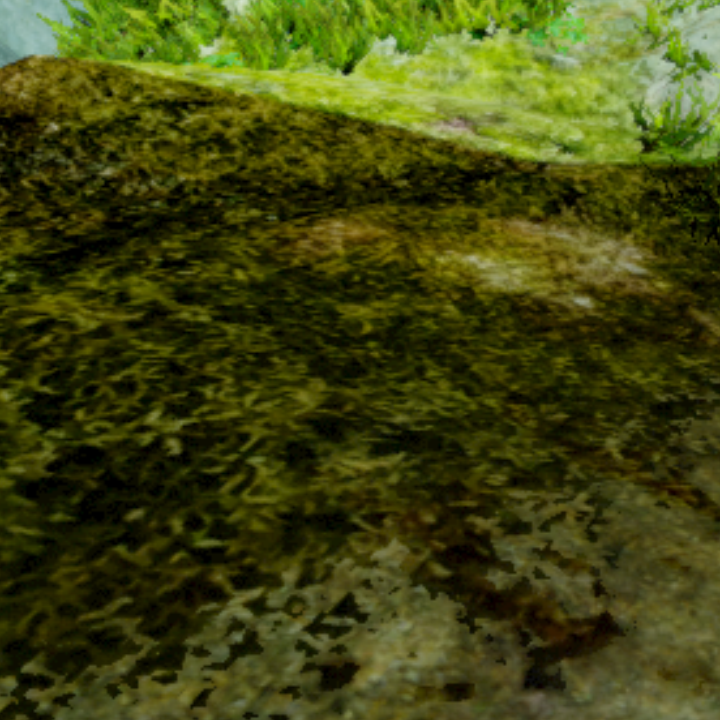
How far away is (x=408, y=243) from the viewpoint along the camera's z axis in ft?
6.61

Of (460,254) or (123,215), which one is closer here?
(123,215)

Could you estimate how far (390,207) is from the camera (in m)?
2.15

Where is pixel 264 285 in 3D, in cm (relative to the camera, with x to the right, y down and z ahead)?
(-19, -16, 167)

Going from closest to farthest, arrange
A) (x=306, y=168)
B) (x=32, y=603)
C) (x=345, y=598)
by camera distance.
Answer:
(x=32, y=603), (x=345, y=598), (x=306, y=168)

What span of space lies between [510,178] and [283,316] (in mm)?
1168

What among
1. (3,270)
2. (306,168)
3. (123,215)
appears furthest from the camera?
(306,168)

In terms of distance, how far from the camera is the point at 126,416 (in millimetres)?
1283

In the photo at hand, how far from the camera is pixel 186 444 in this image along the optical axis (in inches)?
50.3

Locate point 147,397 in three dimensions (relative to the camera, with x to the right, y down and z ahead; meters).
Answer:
(-0.33, 0.05, 1.32)

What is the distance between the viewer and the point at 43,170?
6.74ft

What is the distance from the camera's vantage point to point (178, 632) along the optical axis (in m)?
1.09

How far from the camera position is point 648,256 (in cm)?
241

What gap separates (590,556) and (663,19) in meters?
2.73

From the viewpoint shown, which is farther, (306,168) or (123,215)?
(306,168)

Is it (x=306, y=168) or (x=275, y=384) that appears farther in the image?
(x=306, y=168)

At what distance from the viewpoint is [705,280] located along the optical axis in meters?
2.40

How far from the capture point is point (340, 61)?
3556 millimetres

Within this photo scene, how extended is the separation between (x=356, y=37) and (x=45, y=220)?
2384 mm

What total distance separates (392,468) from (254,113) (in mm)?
1492

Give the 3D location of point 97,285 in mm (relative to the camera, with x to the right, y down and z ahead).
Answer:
(-479, -140, 1491)

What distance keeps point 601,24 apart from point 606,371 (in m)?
2.72

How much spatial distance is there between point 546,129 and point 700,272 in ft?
3.11
